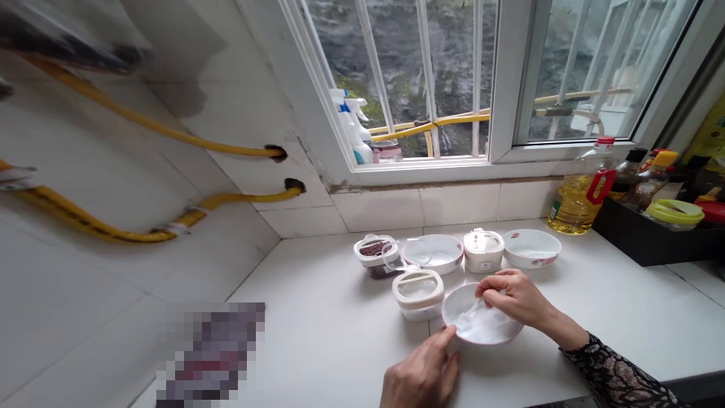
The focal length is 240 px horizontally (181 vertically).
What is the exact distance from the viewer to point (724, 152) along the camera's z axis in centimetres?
27.3

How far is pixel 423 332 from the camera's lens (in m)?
0.330

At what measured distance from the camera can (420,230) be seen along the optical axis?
62.8cm

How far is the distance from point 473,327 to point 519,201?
0.428 m

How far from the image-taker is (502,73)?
1.364ft

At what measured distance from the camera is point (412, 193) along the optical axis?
1.869ft

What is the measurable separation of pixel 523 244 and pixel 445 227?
0.225 m

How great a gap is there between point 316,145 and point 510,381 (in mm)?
629

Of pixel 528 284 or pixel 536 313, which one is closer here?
pixel 536 313

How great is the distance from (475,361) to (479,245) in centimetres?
23.3

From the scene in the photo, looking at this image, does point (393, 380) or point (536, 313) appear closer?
point (536, 313)

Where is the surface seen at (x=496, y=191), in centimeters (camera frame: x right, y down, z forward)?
(30.8, -5.1, 51.8)

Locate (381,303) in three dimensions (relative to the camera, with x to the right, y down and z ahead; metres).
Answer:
(0.025, 0.230, 0.411)

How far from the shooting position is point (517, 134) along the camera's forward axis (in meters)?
0.490

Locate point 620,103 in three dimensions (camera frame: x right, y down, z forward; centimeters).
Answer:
(113.3, -65.6, 82.5)

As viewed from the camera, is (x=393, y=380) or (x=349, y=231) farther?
(x=349, y=231)

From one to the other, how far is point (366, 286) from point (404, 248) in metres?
0.119

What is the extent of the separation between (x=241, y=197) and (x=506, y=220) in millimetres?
602

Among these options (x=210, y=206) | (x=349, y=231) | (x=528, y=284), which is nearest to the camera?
(x=528, y=284)

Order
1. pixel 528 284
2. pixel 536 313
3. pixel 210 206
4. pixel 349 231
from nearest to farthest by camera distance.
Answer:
pixel 536 313, pixel 528 284, pixel 210 206, pixel 349 231

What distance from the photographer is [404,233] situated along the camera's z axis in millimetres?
646

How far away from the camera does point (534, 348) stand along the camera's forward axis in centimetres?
24.0

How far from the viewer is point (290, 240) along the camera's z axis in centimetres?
72.3
